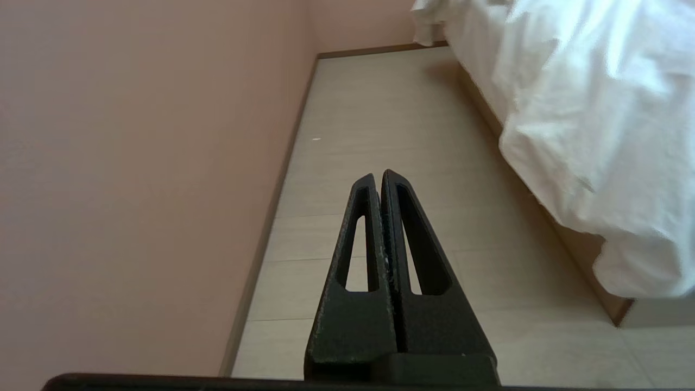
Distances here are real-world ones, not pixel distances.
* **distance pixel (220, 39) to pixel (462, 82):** 57 in
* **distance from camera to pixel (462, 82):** 77 in
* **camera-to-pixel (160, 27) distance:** 25 in
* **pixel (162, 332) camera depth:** 23 in
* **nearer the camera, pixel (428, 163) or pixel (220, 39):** pixel (220, 39)
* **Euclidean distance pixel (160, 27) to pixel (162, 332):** 21 in
